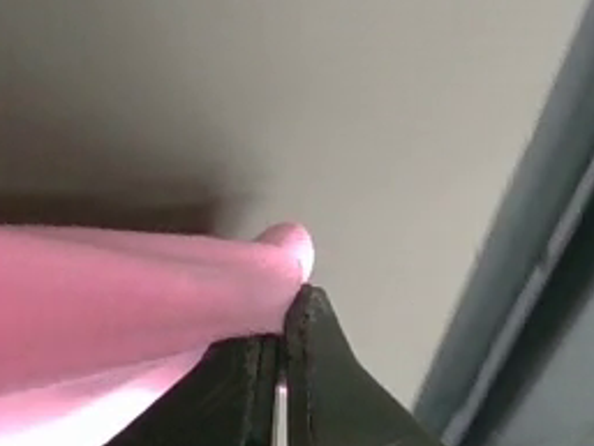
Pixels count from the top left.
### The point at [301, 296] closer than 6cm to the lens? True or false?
False.

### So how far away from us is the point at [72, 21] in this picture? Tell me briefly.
Along the camera's viewing axis, the point at [72, 21] is 11.8cm out.

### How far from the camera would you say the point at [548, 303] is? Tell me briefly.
From the lens, the point at [548, 303] is about 24.7cm away.

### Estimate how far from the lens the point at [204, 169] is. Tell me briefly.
The estimated depth of the point at [204, 169] from the camera is 15.1cm.

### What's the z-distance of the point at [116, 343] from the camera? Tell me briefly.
In camera coordinates, the point at [116, 343] has a depth of 13.5cm.

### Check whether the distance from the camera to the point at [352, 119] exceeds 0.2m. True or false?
False.

